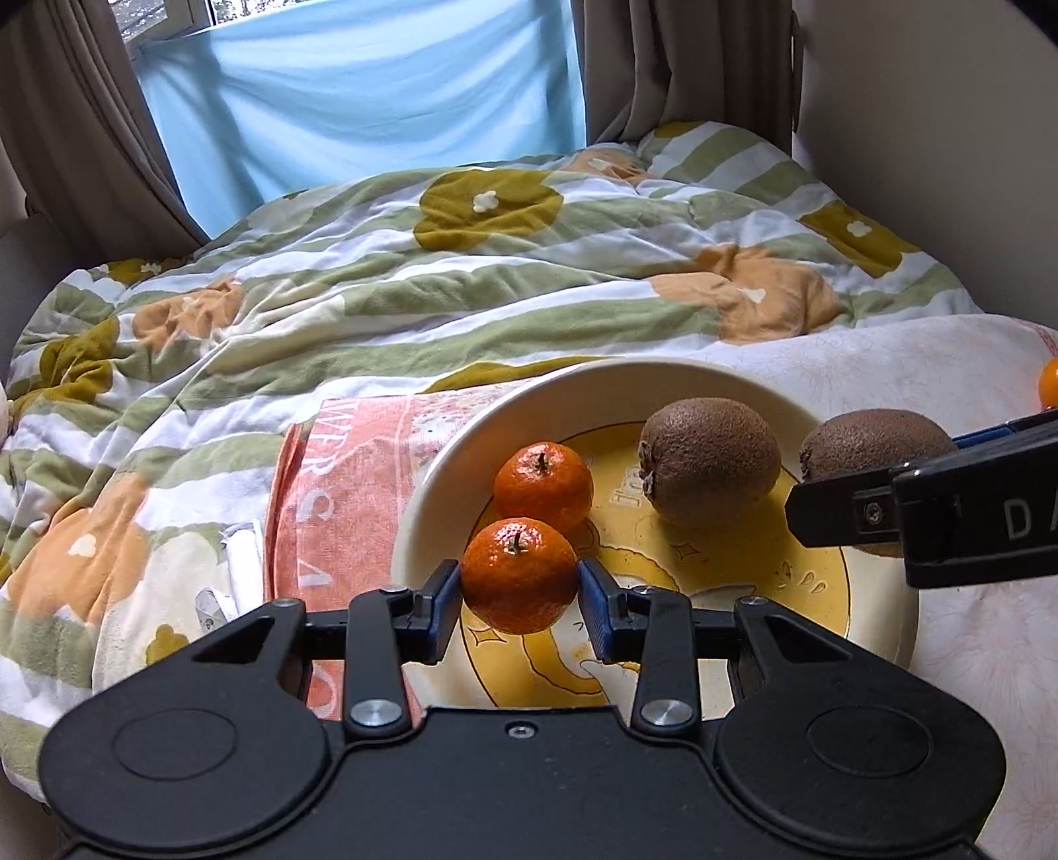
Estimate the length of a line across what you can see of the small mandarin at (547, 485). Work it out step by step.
True size ≈ 3.8 cm
Opposite edges: (498, 471), (591, 499)
Size in pixels = sqrt((591 - 498)^2 + (499 - 471)^2) = 97 px
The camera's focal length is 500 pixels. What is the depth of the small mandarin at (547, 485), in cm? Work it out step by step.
Distance from the camera = focal length * true size / size in pixels = 500 * 3.8 / 97 = 19.6 cm
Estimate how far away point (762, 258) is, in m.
0.645
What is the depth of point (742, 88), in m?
0.952
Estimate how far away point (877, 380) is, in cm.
24.8
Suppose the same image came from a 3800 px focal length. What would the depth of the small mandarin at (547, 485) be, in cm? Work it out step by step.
Distance from the camera = focal length * true size / size in pixels = 3800 * 3.8 / 97 = 148.9 cm
